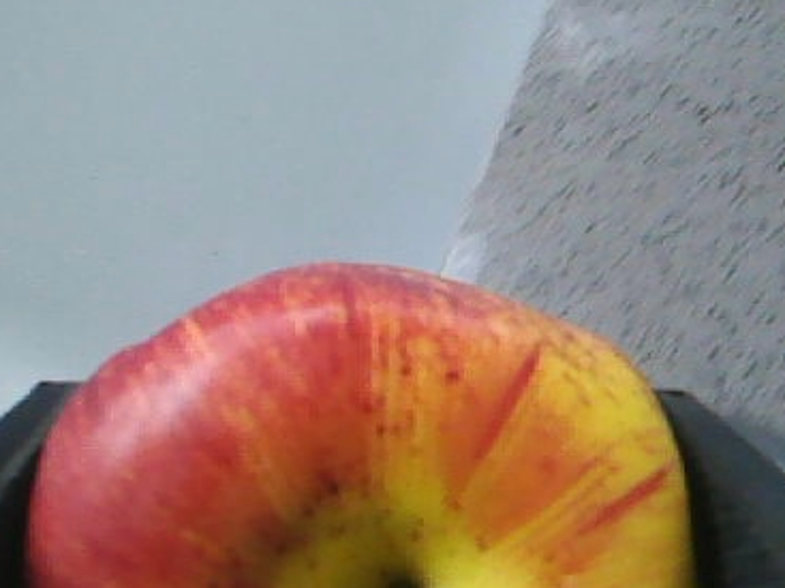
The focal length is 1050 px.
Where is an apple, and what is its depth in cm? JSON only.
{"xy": [362, 450], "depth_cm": 8.9}
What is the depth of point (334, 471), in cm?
8.9
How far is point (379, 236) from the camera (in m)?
1.301
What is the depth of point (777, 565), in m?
0.079
